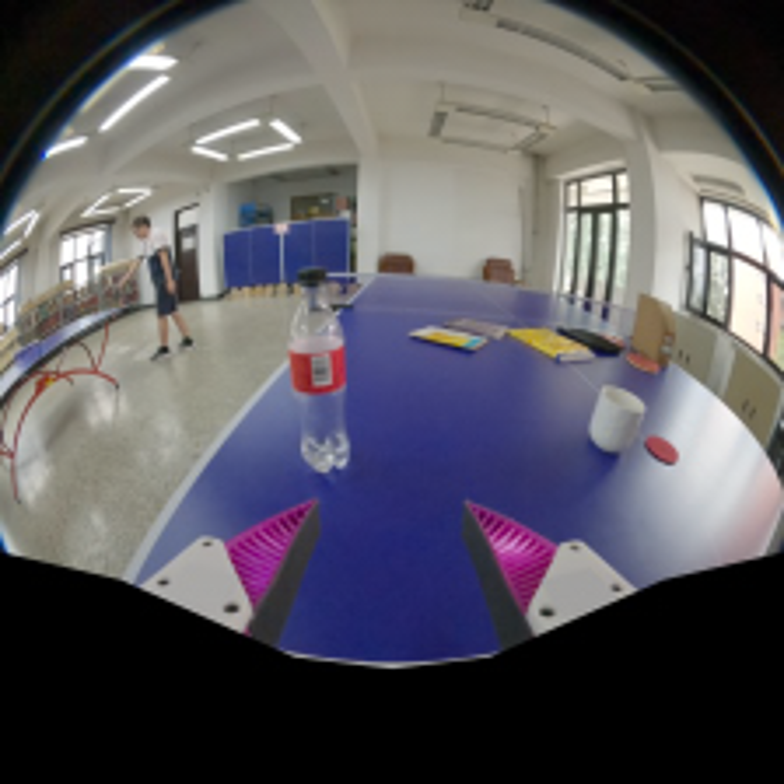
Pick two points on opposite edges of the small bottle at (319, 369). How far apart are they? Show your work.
Physical size ≈ 5.6 cm
Edges: (291, 372), (343, 367)
Size in the image = sqrt((343 - 291)^2 + (372 - 367)^2) = 52 px
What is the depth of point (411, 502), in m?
0.335
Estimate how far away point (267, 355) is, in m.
2.896
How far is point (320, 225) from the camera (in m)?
5.515
